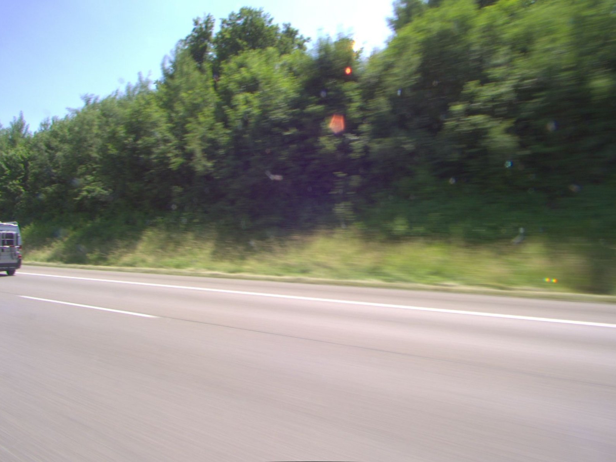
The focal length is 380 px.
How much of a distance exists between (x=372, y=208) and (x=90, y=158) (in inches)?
1290

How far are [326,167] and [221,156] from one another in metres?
9.59

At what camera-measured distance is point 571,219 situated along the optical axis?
588 inches

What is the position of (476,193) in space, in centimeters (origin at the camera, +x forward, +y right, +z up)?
(1914, 853, 184)

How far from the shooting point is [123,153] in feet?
105

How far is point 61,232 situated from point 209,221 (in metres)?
19.5

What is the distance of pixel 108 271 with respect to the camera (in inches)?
773

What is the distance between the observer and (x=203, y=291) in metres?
11.7

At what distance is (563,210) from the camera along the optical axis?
1634cm

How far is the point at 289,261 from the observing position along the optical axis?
18.7 m

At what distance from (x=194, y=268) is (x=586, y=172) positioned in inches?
754

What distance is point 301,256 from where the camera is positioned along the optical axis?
18906 millimetres

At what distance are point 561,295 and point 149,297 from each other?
37.1 ft

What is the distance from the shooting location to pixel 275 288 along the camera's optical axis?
12.7 m

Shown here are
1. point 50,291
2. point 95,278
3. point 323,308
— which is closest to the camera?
point 323,308

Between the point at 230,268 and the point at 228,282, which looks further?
the point at 230,268

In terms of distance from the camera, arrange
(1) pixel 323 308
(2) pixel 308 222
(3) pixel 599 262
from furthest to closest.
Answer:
(2) pixel 308 222 → (3) pixel 599 262 → (1) pixel 323 308

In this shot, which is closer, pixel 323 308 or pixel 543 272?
pixel 323 308

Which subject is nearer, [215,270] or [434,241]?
[434,241]

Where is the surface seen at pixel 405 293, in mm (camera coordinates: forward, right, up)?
(11385, 2968, -1826)

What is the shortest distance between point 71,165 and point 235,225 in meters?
28.9

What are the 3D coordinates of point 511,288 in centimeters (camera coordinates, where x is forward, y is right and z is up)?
(1261, 685, -186)

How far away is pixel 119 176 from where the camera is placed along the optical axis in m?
34.1
